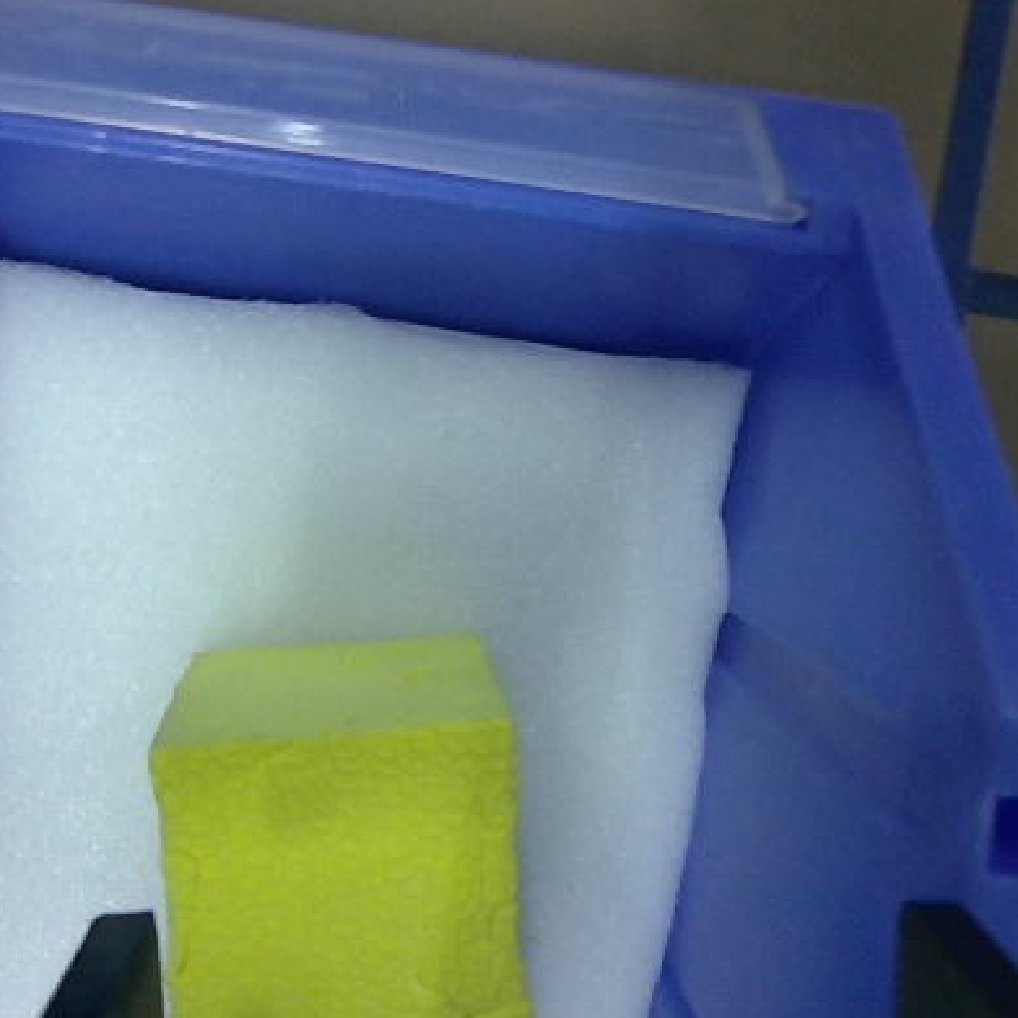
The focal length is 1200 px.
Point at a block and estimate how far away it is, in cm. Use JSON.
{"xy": [333, 782], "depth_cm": 19.0}
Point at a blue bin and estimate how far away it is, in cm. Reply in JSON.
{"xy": [894, 705], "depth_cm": 17.4}
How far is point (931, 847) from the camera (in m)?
0.160
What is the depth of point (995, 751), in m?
0.148
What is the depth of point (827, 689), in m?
0.196
